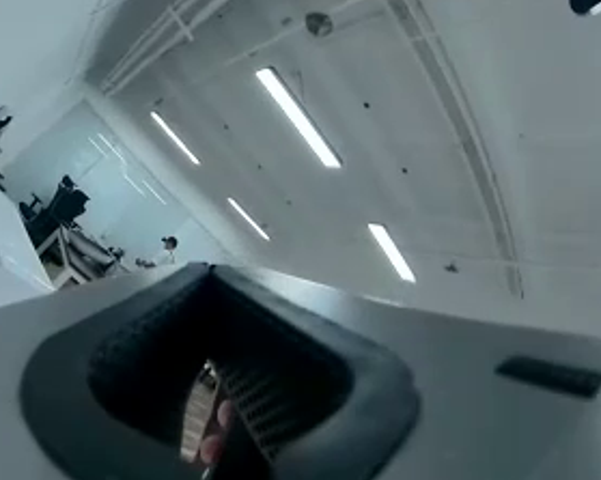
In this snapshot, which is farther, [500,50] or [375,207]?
[375,207]

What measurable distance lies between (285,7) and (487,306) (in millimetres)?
4654

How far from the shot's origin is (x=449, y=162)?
312.5 centimetres

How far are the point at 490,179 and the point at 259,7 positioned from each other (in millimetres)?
2689

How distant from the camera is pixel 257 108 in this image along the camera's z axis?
12.506 ft

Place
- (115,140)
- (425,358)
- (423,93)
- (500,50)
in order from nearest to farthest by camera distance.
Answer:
(425,358) → (500,50) → (423,93) → (115,140)

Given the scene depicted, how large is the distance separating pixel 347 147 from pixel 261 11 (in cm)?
176.5

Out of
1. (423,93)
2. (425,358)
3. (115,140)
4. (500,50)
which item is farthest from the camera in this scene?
(115,140)

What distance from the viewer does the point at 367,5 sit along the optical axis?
213.4 centimetres

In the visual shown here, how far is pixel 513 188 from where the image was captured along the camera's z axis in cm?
295.9

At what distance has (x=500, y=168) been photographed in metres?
2.860

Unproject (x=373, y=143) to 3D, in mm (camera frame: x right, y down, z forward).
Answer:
(796, -972, 3391)

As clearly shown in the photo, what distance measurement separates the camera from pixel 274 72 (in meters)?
2.435

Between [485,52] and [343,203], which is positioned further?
[343,203]

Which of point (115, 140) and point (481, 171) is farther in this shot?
point (115, 140)

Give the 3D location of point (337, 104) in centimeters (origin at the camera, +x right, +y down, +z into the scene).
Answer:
(42.0, -134.4, 317.8)

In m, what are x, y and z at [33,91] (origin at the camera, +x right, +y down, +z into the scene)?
(-2.514, -1.239, 2.174)

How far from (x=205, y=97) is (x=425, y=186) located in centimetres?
303.0

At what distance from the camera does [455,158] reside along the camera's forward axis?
3047 mm

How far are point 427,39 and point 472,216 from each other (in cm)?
207.5

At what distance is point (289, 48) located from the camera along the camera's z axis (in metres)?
2.830

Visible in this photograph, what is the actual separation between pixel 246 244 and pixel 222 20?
3707 millimetres

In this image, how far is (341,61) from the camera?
2728 mm
